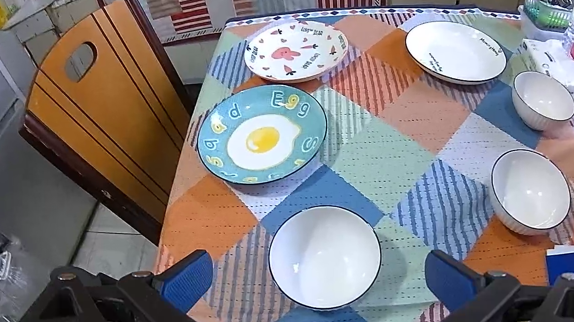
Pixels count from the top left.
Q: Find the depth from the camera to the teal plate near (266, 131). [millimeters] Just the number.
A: 532
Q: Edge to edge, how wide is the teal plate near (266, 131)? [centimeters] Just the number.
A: 19.6
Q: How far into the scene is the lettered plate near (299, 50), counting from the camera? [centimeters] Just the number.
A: 64.6
